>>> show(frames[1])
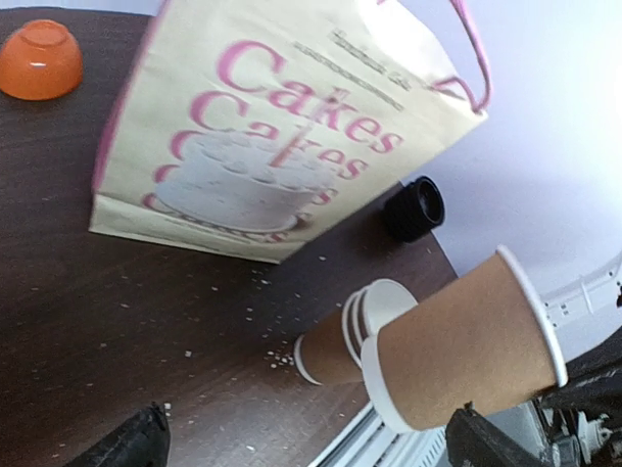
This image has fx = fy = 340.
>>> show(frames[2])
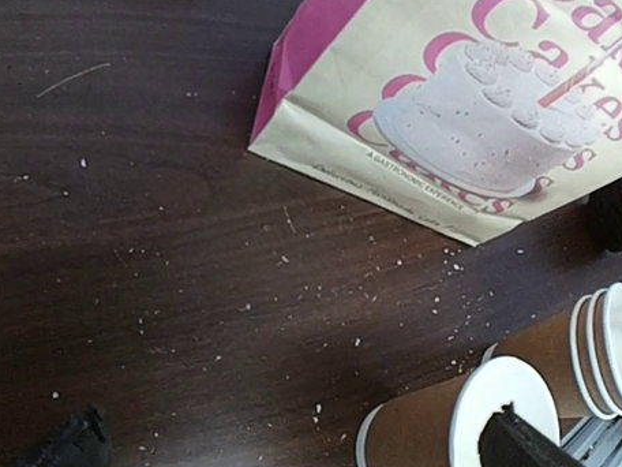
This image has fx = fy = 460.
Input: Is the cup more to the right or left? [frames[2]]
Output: right
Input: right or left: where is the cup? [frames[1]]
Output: right
